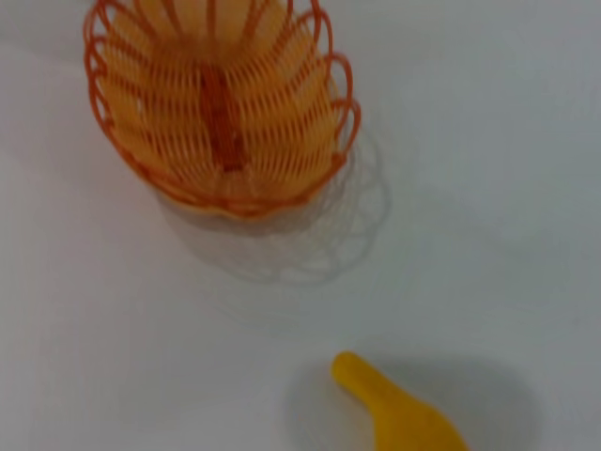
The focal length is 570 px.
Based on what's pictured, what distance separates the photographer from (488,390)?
0.772 feet

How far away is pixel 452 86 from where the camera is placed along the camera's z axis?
0.34m

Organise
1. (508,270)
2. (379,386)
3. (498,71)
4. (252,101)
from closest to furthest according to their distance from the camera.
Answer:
(379,386), (508,270), (252,101), (498,71)

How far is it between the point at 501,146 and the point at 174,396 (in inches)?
8.38

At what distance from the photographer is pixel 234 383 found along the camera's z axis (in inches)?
8.95

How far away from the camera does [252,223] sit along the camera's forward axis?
0.27 m

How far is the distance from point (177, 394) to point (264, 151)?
0.12 metres

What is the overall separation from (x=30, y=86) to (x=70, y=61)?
0.089 ft

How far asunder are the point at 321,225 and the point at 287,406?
0.287 feet

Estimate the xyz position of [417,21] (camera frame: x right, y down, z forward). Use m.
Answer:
(0.071, -0.132, 0.367)

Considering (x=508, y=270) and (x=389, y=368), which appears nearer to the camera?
(x=389, y=368)

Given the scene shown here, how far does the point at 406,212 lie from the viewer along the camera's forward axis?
0.926ft

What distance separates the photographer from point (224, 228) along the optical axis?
0.27 metres

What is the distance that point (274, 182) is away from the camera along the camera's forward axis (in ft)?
0.90

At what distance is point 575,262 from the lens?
27.4cm

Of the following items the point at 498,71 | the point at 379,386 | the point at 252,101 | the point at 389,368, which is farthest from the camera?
the point at 498,71

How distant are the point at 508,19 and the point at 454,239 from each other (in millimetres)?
185

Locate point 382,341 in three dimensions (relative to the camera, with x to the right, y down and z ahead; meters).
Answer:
(0.033, 0.049, 0.243)

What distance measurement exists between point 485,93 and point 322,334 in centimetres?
18.3

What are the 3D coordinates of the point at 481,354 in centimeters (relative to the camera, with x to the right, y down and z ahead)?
(7.5, 5.5, 24.4)

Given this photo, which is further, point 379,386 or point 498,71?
point 498,71

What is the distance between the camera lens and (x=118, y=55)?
0.951 ft

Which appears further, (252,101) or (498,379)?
(252,101)
